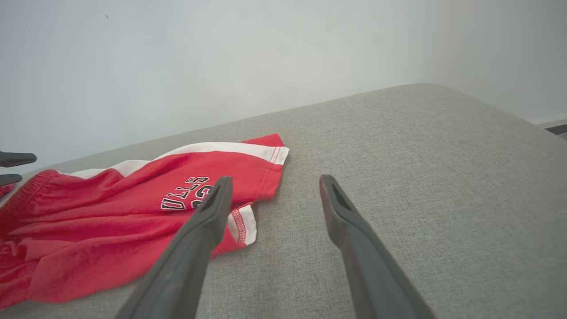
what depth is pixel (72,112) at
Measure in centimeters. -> 57.0 centimeters
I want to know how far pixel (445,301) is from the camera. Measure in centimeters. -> 13.2 centimeters
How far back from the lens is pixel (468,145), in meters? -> 0.234 meters
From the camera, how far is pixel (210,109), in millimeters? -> 587 millimeters
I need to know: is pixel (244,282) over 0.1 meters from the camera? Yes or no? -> yes
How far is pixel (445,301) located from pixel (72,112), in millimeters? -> 853 millimeters
